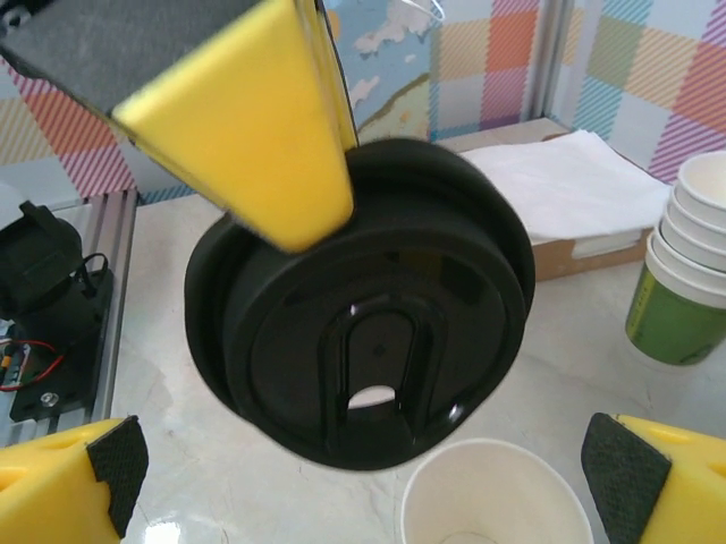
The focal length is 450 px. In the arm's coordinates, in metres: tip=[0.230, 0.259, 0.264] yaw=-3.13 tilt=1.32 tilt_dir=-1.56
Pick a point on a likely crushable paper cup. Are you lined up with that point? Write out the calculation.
Likely crushable paper cup: at (494, 503)
Spot straight below the gripper: (367, 484)
Error right in the picture ≈ 0.074 m
Error up in the picture ≈ 0.068 m, after correcting for the viewing angle (in raw pixels, the point is below the landing spot)
Picture right, in the arm's axes = (cos(yaw), sin(yaw)) = (cos(-3.13), sin(-3.13)) = (-1.000, -0.012)
Picture up, in the arm's axes = (-sin(yaw), cos(yaw)) = (0.012, -1.000)
Move = error right * picture right + error up * picture up = 0.074 * (-1.000, -0.012) + 0.068 * (0.012, -1.000) = (-0.073, -0.069) m
New position = tip + move = (0.230, 0.259) + (-0.073, -0.069) = (0.157, 0.190) m
Distance to move = sqrt((-0.073)^2 + (-0.069)^2) = 0.100 m
Lined up (within 0.02 m)? 0.100 >= 0.02, so no
